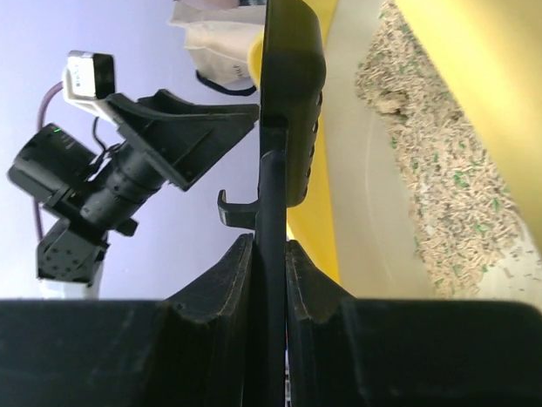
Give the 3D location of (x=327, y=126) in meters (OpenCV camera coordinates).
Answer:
(0.054, -0.073, 0.326)

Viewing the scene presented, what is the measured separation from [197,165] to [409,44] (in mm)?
212

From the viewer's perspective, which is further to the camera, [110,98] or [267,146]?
[110,98]

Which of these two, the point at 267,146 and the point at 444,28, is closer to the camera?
the point at 444,28

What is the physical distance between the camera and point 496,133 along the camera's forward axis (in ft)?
0.265

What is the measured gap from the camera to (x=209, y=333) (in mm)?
48

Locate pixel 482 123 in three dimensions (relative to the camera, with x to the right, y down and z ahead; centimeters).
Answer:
(5.3, -2.0, 8.4)

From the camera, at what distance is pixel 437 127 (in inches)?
10.96

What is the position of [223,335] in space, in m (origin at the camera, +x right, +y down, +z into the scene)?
(-0.008, 0.023, 0.060)

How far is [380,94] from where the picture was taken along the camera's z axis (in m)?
0.330

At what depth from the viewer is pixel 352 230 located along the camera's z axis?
32.1cm

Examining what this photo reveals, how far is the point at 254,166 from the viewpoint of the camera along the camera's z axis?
2.584 feet

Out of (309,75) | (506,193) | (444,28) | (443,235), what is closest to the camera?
(444,28)

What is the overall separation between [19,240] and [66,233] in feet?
1.563

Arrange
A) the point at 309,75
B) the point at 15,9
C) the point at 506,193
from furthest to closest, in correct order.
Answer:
the point at 15,9
the point at 506,193
the point at 309,75

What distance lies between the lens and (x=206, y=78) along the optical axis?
0.700 meters

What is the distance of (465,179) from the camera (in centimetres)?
25.0

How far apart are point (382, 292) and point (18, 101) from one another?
791 mm

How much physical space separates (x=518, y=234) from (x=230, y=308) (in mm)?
210

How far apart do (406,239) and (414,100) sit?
0.132m

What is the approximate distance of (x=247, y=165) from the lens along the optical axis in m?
0.785

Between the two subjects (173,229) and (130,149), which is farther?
(173,229)
